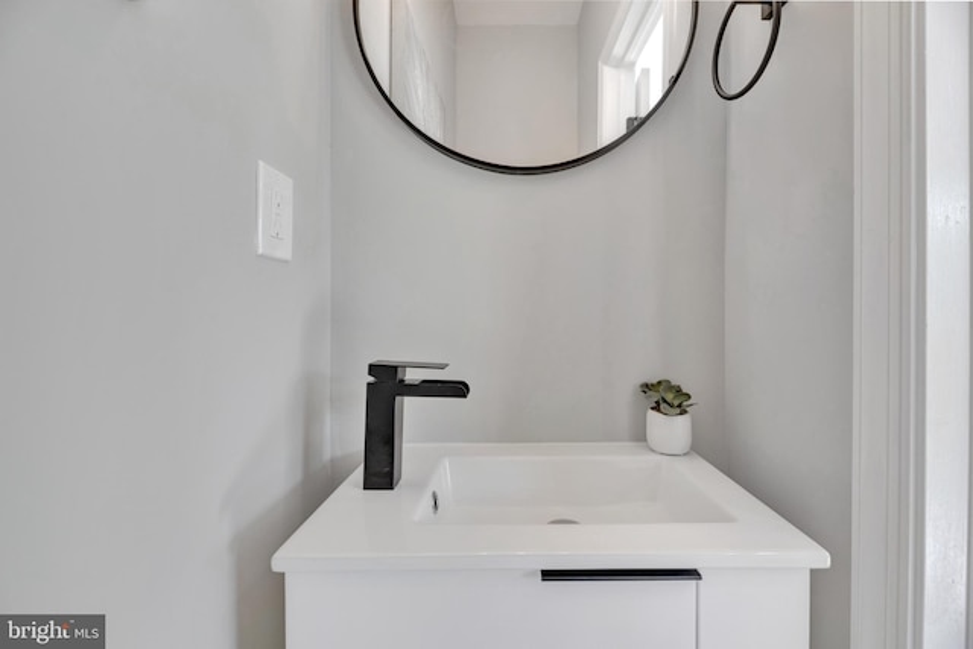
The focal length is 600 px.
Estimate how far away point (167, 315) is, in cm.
46.7
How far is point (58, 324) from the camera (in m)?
0.383
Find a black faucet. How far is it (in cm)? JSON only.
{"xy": [391, 415], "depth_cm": 68.0}
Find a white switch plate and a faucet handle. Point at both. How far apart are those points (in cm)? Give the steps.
White switch plate: at (274, 213), depth ≈ 63.2 cm
Faucet handle: at (399, 368), depth ≈ 68.7 cm
Offset in the image plane ≈ 20.6 cm
Depth offset = 68.7 - 63.2 = 5.5 cm
Total distance = sqrt(offset in the image plane^2 + depth offset^2) = sqrt(20.6^2 + 5.5^2) = 21.3 cm
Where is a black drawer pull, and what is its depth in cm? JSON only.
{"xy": [619, 575], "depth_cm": 52.4}
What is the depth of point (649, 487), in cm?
77.9
